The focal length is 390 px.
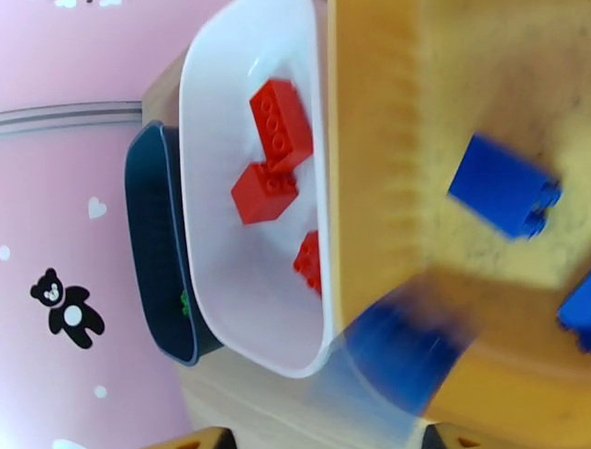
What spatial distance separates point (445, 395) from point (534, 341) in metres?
0.056

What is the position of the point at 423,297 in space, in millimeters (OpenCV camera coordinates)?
(73, 41, 209)

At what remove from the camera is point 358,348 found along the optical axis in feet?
0.590

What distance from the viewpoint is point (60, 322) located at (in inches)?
20.53

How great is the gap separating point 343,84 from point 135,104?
52.9cm

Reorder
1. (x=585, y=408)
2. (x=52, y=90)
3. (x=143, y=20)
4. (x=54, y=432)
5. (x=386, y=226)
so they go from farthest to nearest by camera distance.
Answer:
1. (x=54, y=432)
2. (x=52, y=90)
3. (x=143, y=20)
4. (x=386, y=226)
5. (x=585, y=408)

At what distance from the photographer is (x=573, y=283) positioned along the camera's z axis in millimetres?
145

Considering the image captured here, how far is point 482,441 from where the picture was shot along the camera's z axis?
69mm

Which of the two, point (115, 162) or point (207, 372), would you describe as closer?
point (207, 372)

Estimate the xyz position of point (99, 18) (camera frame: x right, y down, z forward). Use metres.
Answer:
(-0.204, -0.214, 0.309)

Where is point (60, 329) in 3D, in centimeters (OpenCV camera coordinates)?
(-38.9, 16.0, 52.0)

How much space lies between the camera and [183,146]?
298 mm

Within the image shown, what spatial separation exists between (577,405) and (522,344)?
0.163 feet

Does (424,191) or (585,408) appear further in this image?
(424,191)

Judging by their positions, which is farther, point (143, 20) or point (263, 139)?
point (143, 20)

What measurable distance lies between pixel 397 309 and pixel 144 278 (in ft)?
1.148

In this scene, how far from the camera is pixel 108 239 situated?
0.585 m

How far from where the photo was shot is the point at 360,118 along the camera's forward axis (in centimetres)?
17.8

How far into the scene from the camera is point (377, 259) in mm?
194

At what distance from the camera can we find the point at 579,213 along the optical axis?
14.1 centimetres

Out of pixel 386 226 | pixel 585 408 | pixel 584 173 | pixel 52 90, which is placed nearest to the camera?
pixel 585 408

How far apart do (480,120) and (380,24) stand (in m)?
0.072

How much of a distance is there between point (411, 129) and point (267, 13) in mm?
131
